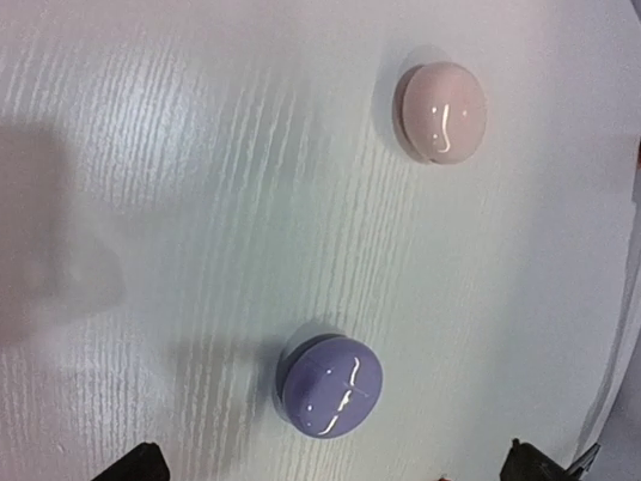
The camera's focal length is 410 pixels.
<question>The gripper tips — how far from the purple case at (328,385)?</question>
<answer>The fingertips are 76mm from the purple case at (328,385).</answer>
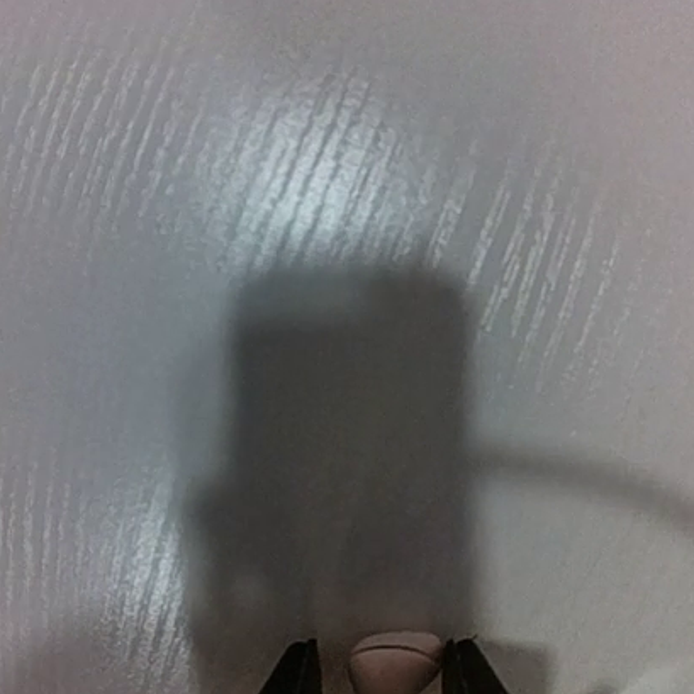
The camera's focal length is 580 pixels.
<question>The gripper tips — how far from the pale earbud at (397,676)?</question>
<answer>The fingertips are 8mm from the pale earbud at (397,676).</answer>
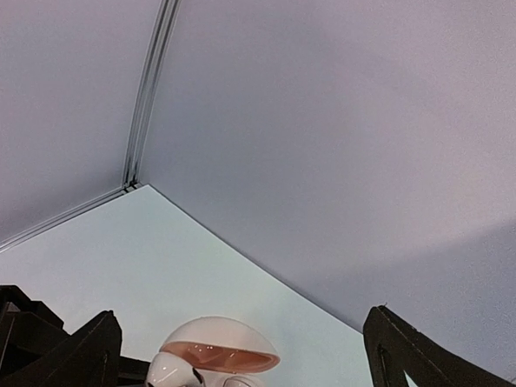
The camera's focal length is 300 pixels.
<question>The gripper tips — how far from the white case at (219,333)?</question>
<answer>The fingertips are 8mm from the white case at (219,333).</answer>
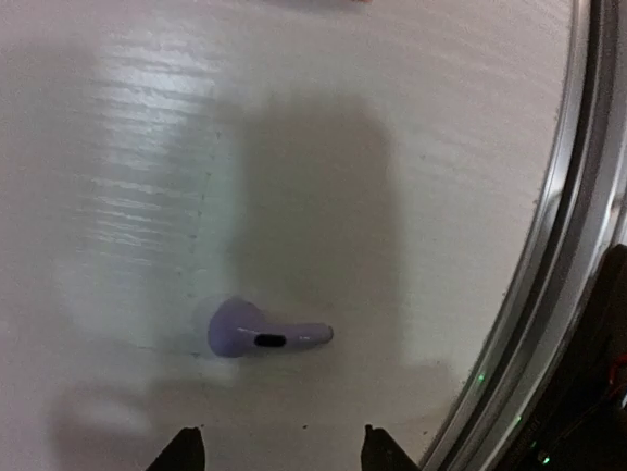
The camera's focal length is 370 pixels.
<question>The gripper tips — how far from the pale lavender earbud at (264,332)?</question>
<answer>The fingertips are 33mm from the pale lavender earbud at (264,332).</answer>
